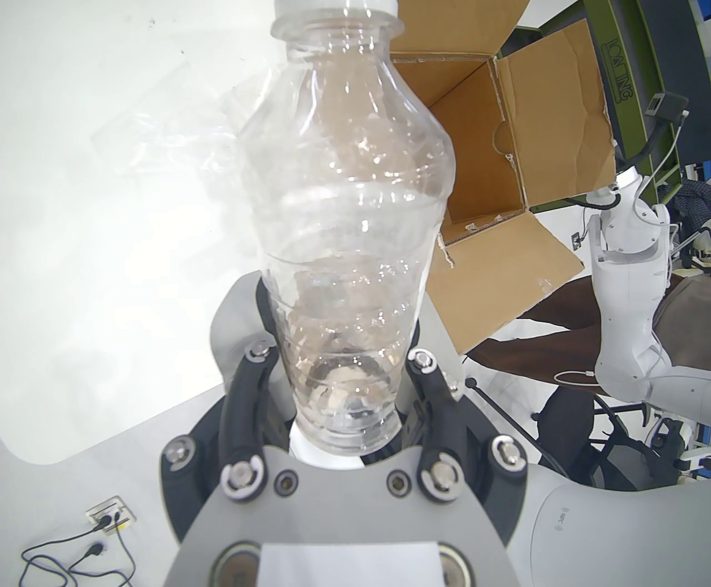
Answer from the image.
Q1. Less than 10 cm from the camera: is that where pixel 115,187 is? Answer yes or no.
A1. No.

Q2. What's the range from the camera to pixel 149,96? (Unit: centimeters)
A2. About 33 cm.

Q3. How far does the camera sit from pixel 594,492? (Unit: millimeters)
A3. About 395 mm.

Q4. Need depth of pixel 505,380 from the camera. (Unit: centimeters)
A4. About 162 cm.

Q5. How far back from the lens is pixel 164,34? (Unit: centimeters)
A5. About 33 cm.

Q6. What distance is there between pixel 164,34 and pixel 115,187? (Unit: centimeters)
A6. About 22 cm.

